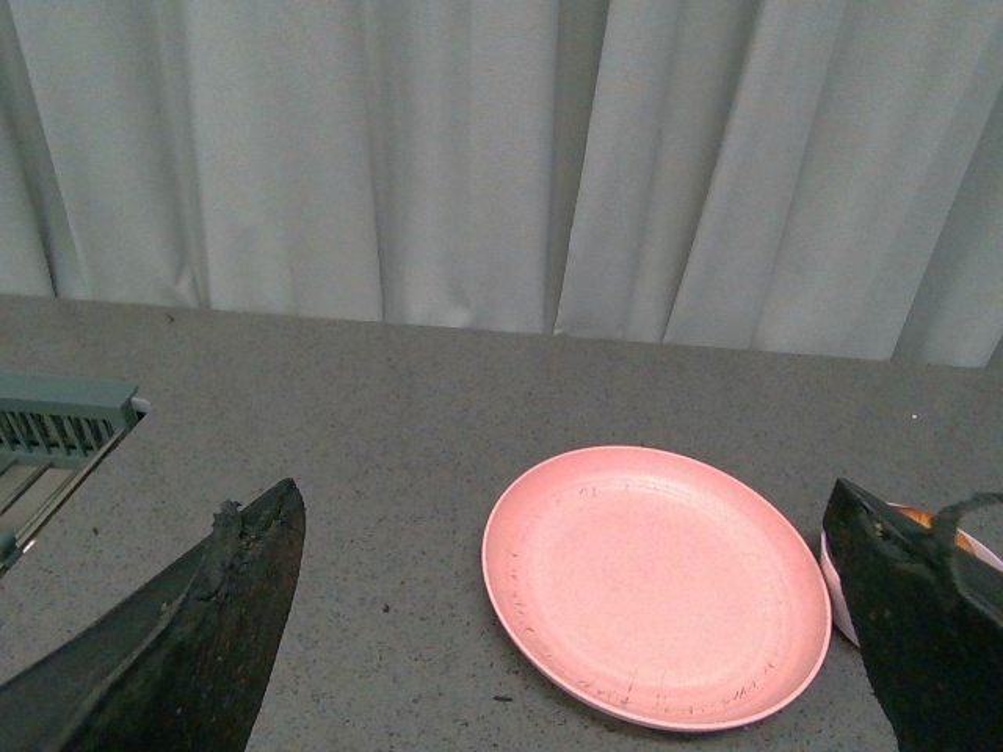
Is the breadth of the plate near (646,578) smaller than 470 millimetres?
Yes
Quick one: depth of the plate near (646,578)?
42.8 centimetres
